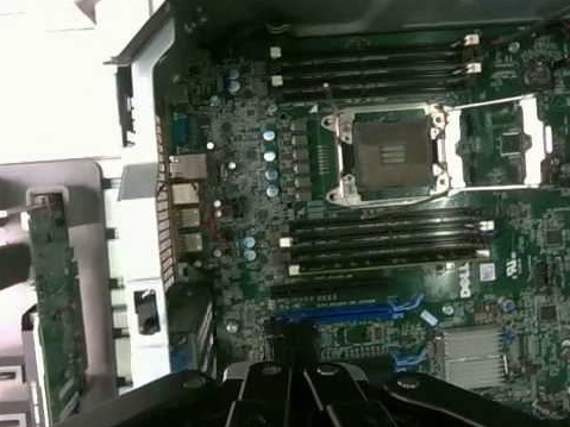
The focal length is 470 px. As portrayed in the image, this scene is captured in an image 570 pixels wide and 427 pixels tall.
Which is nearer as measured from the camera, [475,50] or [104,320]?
[475,50]

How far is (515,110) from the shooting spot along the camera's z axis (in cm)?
35.9

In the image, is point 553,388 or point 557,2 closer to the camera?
point 557,2

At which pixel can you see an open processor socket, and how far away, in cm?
(389, 150), 35.3 cm

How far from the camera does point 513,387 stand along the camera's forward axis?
0.372m

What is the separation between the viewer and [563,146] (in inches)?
14.32

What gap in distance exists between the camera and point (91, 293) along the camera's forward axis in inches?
14.28

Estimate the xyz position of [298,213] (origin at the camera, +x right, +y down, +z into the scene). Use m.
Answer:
(0.009, 0.000, 0.353)

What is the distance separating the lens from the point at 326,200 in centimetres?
35.4

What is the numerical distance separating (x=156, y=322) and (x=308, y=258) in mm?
165

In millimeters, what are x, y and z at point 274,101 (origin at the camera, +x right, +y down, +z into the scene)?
(-8, -83, 345)

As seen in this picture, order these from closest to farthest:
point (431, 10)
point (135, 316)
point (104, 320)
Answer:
point (135, 316) < point (431, 10) < point (104, 320)

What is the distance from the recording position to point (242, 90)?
0.345 meters

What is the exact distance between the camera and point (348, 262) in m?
0.355

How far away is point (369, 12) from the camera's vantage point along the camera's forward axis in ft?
1.033

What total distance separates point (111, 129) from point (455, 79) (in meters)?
0.265

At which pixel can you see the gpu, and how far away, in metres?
(57,305), 0.308 metres

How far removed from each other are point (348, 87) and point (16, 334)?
1.050ft

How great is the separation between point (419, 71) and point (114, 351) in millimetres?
322
